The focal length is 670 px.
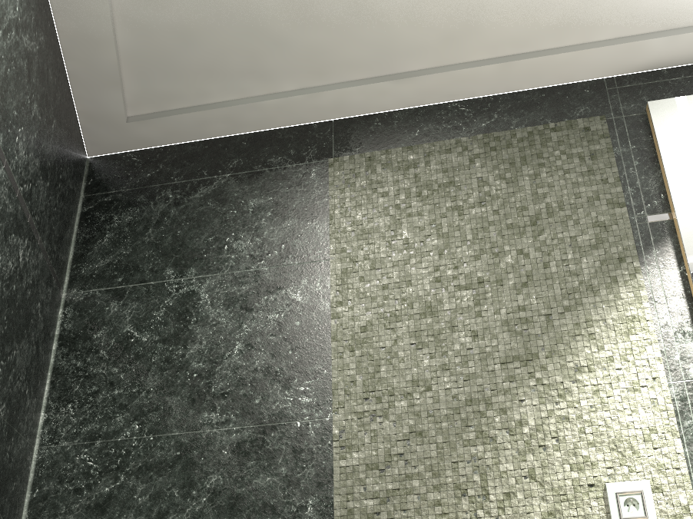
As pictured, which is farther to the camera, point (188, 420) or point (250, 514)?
point (188, 420)

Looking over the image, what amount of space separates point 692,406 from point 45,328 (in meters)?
2.12

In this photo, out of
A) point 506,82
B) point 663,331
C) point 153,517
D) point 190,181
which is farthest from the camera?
point 190,181

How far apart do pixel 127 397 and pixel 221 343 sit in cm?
36

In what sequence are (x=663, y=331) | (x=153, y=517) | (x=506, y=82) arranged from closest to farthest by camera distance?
(x=663, y=331)
(x=153, y=517)
(x=506, y=82)

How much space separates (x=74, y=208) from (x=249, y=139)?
2.35ft

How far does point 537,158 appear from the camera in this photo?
2.35 m

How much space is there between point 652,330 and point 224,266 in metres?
1.50

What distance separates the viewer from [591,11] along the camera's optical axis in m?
2.18

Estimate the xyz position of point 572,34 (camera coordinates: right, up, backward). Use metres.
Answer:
(0.79, 0.79, -2.27)

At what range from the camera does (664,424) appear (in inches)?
73.6

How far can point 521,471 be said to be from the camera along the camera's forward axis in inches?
76.0

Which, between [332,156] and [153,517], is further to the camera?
[332,156]

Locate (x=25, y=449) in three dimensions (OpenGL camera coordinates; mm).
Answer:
(-1018, -609, -2289)

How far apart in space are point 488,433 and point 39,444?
152 cm

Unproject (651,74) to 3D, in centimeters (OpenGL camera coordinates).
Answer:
(113, 69, -237)

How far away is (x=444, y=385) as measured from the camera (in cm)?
210

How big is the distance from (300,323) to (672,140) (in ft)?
4.67

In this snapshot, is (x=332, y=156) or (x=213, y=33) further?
(x=332, y=156)

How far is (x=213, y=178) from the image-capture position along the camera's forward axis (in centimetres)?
270

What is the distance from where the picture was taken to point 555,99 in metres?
2.44

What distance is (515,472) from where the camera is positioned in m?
1.93

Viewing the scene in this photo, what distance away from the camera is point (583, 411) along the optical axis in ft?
6.40
